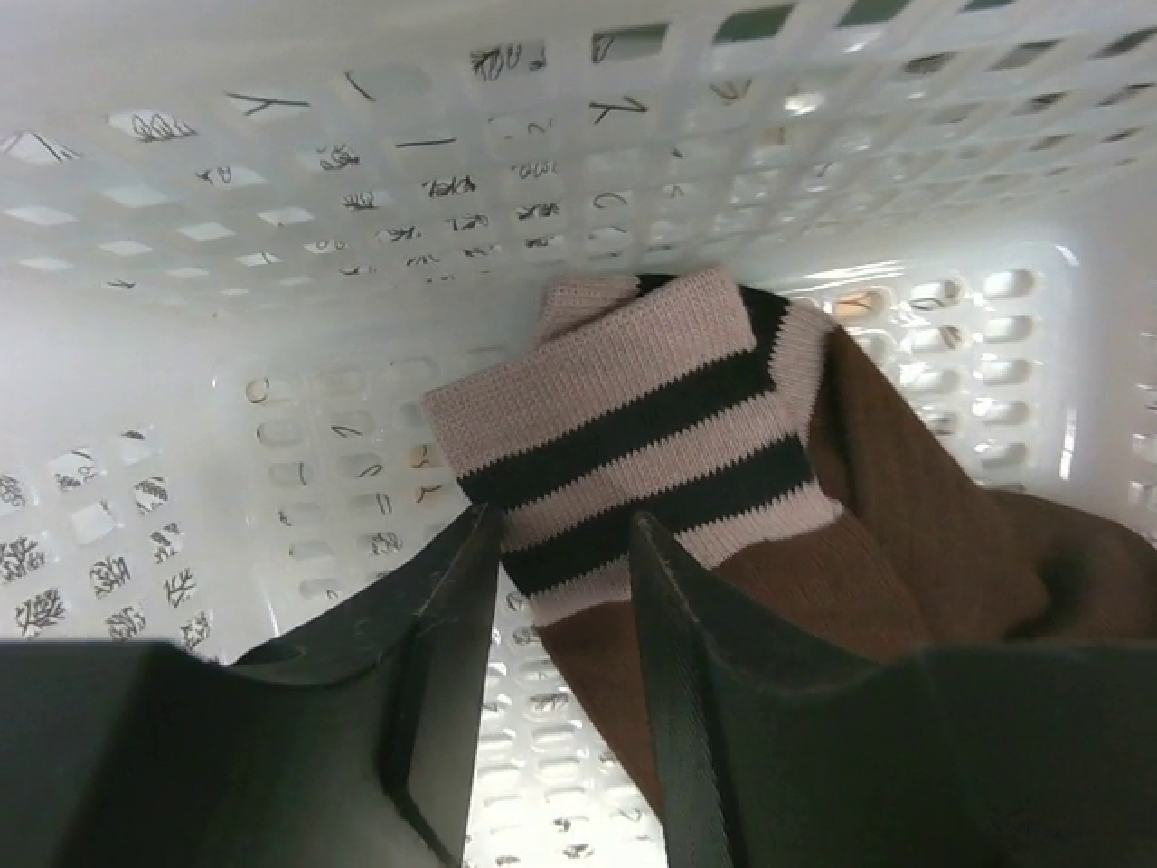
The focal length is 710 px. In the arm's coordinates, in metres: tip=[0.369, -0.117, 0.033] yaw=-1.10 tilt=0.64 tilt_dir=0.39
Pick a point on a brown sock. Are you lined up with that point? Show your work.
Brown sock: pixel (633, 434)
Going straight down, the gripper lands at: (557, 526)
Gap right in the image ~ 0.015 m
Gap up in the image ~ 0.020 m
Image right, in the arm's axes = (cos(yaw), sin(yaw)) = (cos(-1.10), sin(-1.10)) = (0.454, -0.891)
Image up, in the arm's axes = (-sin(yaw), cos(yaw)) = (0.891, 0.454)
Move = gap right * image right + gap up * image up = 0.015 * (0.454, -0.891) + 0.020 * (0.891, 0.454) = (0.025, -0.004) m
Goal = tip + move = (0.369, -0.117) + (0.025, -0.004) = (0.394, -0.121) m
Length of the move = sqrt(0.025**2 + (-0.004)**2) = 0.025 m
Lined up (within 0.02 m)? 0.025 >= 0.02, so no
